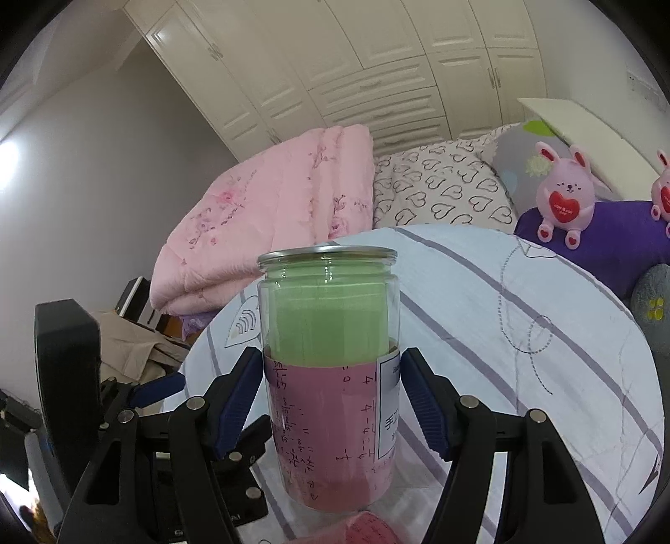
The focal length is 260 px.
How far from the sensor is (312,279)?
99 millimetres

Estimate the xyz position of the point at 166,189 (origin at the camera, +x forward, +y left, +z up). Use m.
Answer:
(2.281, 1.814, 1.077)

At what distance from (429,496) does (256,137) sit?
83.62 inches

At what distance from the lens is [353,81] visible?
1.24 meters

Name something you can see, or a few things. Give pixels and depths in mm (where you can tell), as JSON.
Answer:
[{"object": "white pillow", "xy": [440, 188], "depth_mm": 916}, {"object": "pink rabbit toy", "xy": [563, 197]}, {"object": "folded pink blanket", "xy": [268, 218], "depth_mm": 803}, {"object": "cup", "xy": [331, 368], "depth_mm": 91}, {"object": "purple cushion", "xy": [607, 234]}]

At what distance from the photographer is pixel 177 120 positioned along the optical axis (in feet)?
7.51

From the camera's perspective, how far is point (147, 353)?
2.130 ft

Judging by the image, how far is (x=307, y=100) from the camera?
139.4cm

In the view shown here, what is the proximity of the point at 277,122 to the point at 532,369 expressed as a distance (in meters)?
1.97

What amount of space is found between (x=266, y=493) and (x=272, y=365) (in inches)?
6.29

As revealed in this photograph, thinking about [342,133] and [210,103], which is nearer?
[342,133]

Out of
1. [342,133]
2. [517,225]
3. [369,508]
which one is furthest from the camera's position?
[342,133]

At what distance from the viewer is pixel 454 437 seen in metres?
0.06

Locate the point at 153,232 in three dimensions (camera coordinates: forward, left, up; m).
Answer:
(2.170, 1.829, 0.572)

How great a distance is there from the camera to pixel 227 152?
307.8 cm

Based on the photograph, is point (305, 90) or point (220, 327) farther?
point (305, 90)

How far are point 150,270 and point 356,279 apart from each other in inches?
107.70

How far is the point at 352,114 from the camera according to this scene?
1.44 metres
